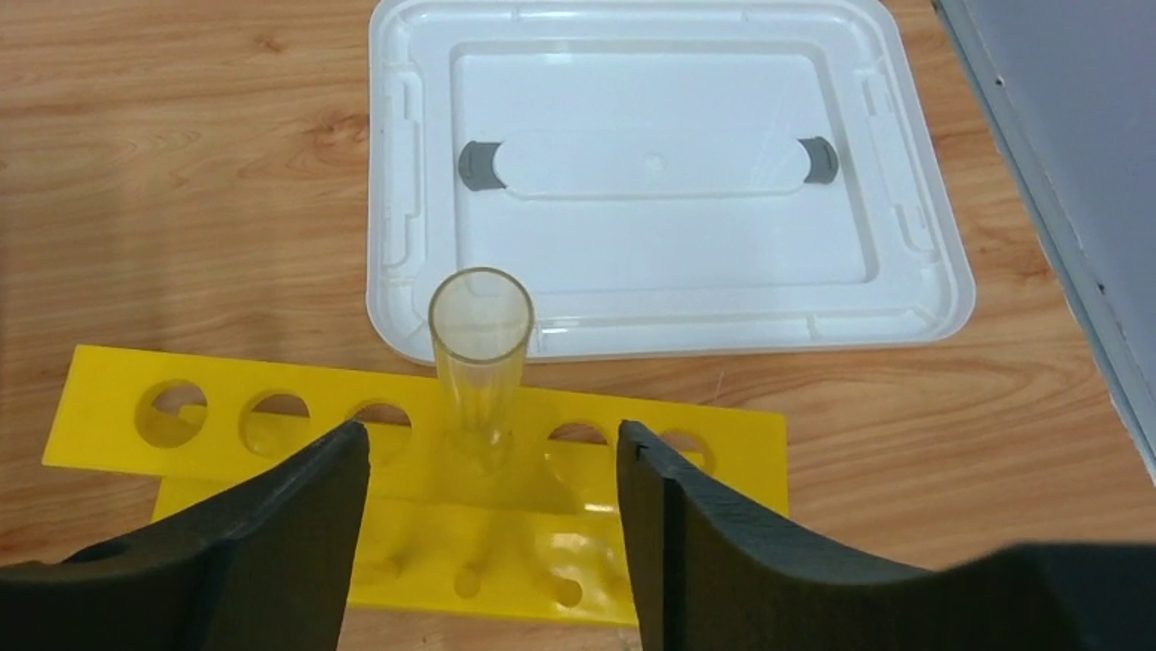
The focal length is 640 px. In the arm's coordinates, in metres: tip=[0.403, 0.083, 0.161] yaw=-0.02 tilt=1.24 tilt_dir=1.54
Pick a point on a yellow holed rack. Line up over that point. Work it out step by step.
Yellow holed rack: pixel (494, 545)
Going straight down, the gripper lands at: (490, 478)
Gap right in the image: about 0.002 m
Gap up in the image: about -0.013 m
Image right, in the arm's axes = (cos(yaw), sin(yaw)) = (cos(-0.02), sin(-0.02)) = (1.000, -0.020)
Image up, in the arm's axes = (-sin(yaw), cos(yaw)) = (0.020, 1.000)
Move = gap right * image right + gap up * image up = 0.002 * (1.000, -0.020) + (-0.013) * (0.020, 1.000) = (0.002, -0.013) m
Target = tip + move = (0.403, 0.083) + (0.002, -0.013) = (0.405, 0.070) m
Distance to move = sqrt(0.002^2 + (-0.013)^2) = 0.013 m
Lined up before the move (within 0.02 m)? 0.013 < 0.02, so yes
